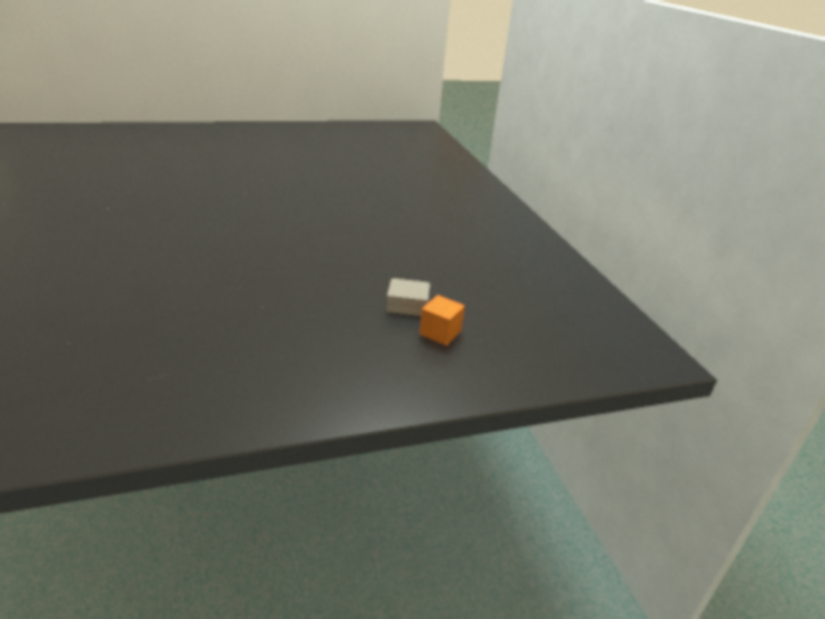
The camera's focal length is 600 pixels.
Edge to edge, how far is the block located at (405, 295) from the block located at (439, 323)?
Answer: about 0.6 inches
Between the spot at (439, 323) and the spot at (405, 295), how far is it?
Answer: about 3.0 inches
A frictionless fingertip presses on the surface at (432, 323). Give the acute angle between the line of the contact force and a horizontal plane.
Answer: about 1 deg
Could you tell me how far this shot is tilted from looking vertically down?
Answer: about 57 deg
